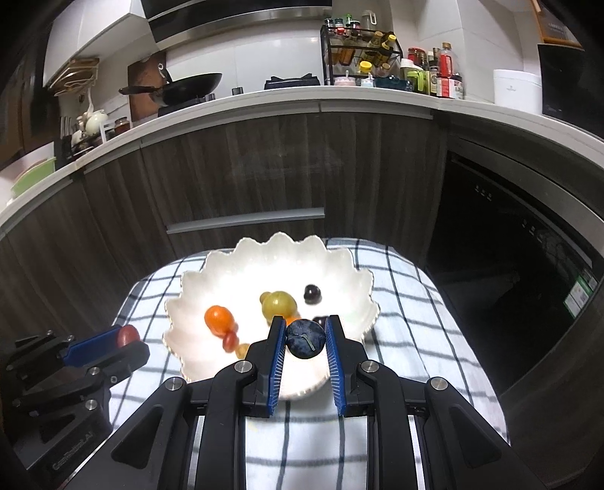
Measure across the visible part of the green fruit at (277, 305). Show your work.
Actual size ≈ 4.5 cm
Edge pixels: (261, 309), (295, 301)
Size in pixels = √((295 − 261)² + (309 − 301)²) = 35 px
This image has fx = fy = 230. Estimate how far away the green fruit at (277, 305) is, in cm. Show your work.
Distance = focal length × actual size ÷ size in pixels = 230 × 4.5 ÷ 35 = 29.6 cm
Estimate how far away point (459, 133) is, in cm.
48.8
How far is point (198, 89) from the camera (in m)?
0.645
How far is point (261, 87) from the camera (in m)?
0.903
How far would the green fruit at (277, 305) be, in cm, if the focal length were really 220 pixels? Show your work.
Distance = focal length × actual size ÷ size in pixels = 220 × 4.5 ÷ 35 = 28.3 cm
